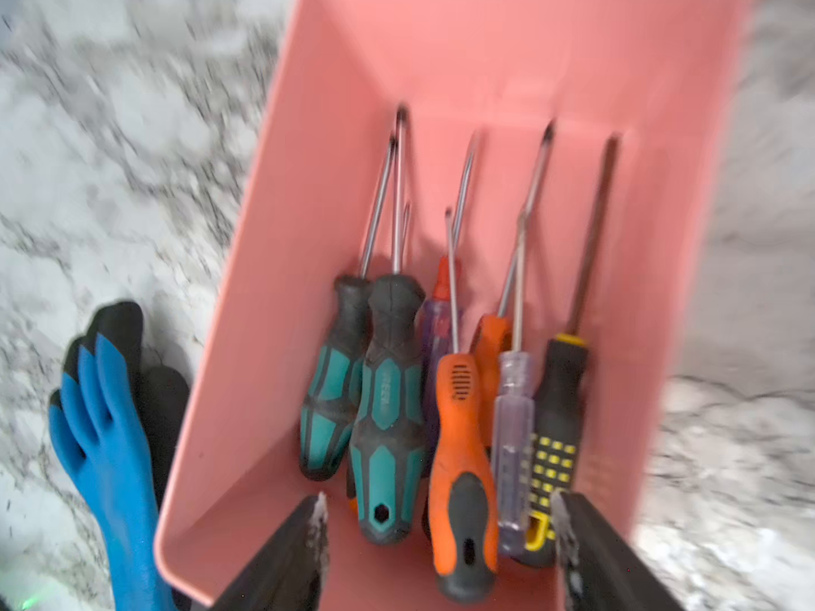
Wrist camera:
(1) Estimate how much forward motion is left before the fingertips come level with the orange-handled screwdriver at [462, 502].
Solution: Roughly 3.2 cm ahead of the tips.
(2) Which way to the orange-handled screwdriver at [462, 502] from the tool tip, left or right?
Solution: Going by the photo, right.
